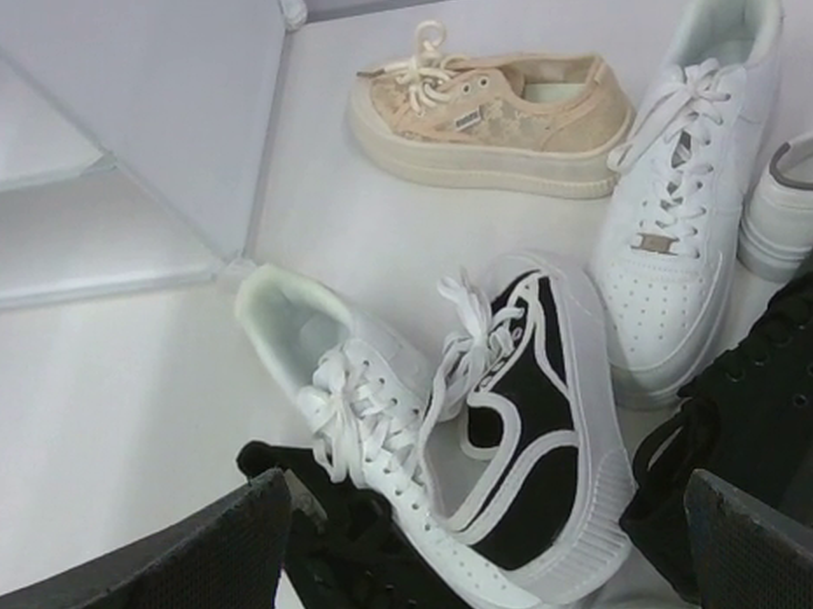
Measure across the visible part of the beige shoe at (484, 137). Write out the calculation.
True size ≈ 9.6 cm
Opposite edges: (474, 187), (502, 57)
Size in pixels = √((502 − 474)² + (187 − 57)²) = 133 px
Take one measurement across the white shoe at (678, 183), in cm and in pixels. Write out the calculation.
True size ≈ 8.6 cm
Opposite edges: (613, 168), (741, 199)
Size in pixels = √((741 − 613)² + (199 − 168)²) = 132 px
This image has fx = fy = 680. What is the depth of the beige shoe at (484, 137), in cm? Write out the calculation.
Distance = focal length × true size / size in pixels = 680 × 9.6 / 133 = 49.1 cm
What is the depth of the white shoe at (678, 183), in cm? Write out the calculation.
Distance = focal length × true size / size in pixels = 680 × 8.6 / 132 = 44.3 cm
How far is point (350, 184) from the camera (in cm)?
58.7
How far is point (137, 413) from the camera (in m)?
0.56
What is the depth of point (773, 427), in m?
0.32
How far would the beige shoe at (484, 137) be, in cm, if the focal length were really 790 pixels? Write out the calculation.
Distance = focal length × true size / size in pixels = 790 × 9.6 / 133 = 57.0 cm
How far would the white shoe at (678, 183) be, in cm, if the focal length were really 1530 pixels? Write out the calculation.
Distance = focal length × true size / size in pixels = 1530 × 8.6 / 132 = 99.7 cm
